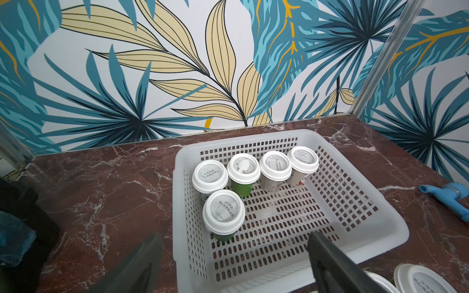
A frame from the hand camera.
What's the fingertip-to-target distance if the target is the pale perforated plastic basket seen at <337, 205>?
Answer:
14.0 inches
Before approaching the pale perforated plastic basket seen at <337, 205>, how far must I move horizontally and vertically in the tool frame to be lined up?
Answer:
Right by 8.9 inches, down by 7.2 inches
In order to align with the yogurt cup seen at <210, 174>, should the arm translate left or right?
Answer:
Left
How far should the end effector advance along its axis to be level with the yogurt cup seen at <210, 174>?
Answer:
8.4 inches
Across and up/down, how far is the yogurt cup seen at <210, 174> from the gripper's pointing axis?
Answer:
Left by 1.9 inches, down by 4.5 inches
